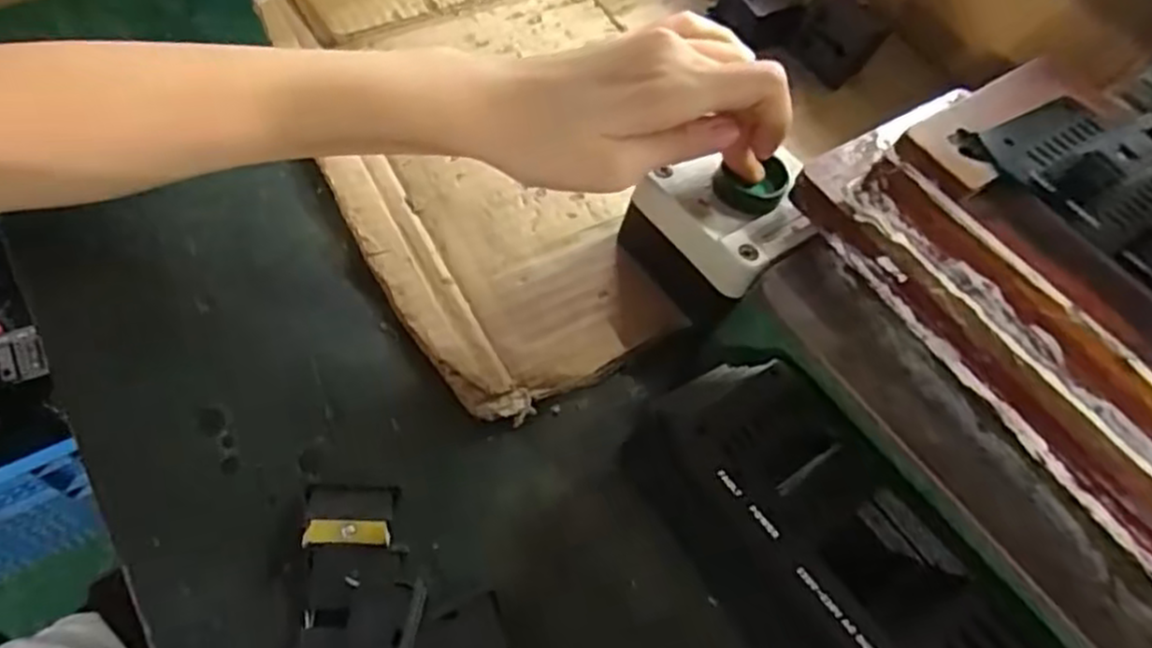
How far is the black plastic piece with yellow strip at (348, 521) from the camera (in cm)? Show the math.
Endpoints: (303, 518), (394, 518)
Real span ≈ 3.3 cm
Span in pixels = 394 - 303 = 91 px
Focal length ≈ 740 px
Depth = focal length * real span / span in pixels = 740 * 3.3 / 91 = 26.8 cm
